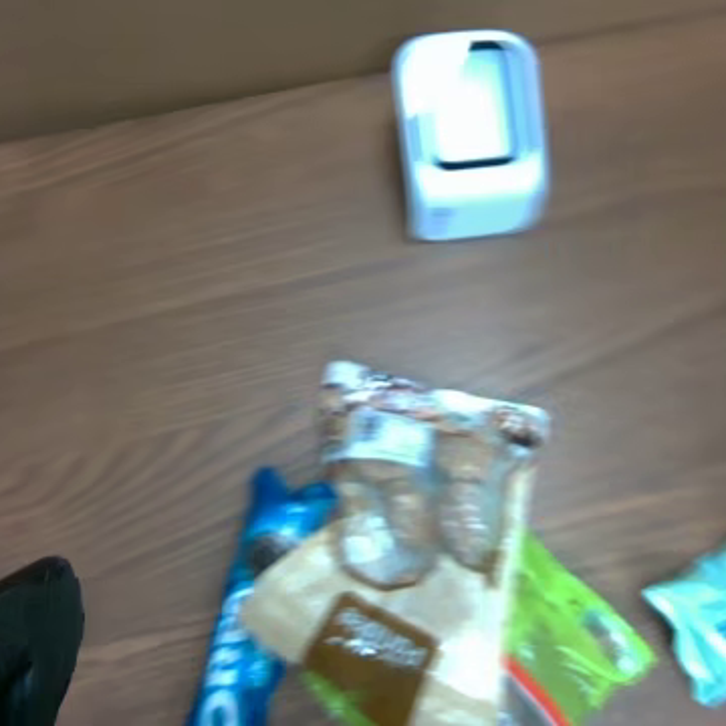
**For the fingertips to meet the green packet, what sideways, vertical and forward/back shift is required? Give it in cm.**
right: 10.1 cm; down: 27.2 cm; forward: 21.7 cm

